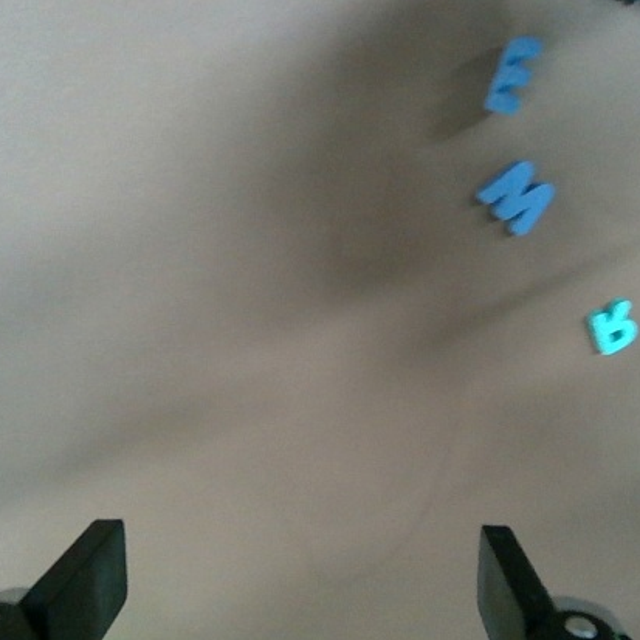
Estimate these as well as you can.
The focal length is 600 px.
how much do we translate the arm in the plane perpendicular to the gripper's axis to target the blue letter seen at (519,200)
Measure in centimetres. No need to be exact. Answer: 11 to the right / 12 up
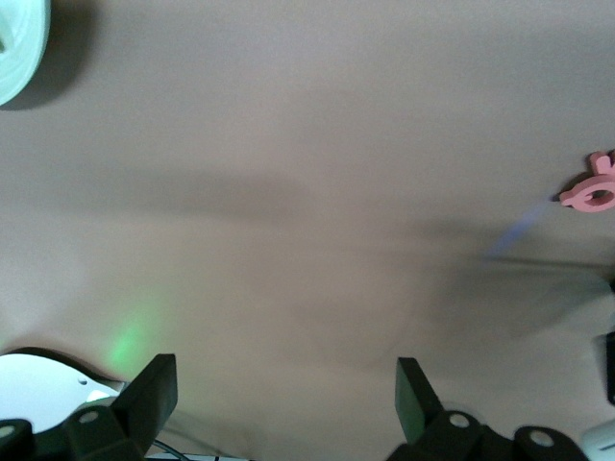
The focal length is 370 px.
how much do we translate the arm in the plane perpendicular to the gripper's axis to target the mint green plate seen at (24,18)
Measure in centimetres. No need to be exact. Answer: 16 to the left / 19 up
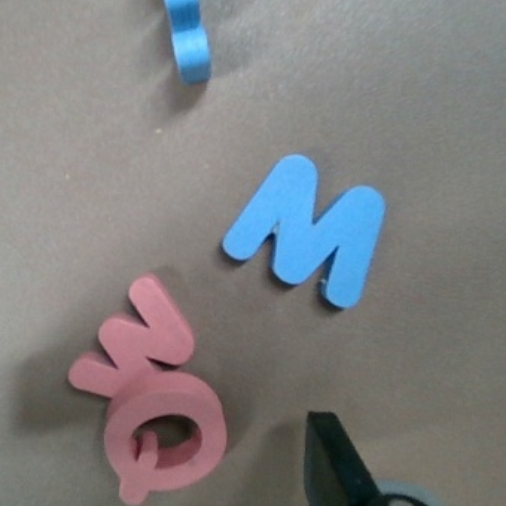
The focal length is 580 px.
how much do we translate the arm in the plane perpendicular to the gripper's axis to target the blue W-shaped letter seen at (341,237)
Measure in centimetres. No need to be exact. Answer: 5 to the right / 6 up
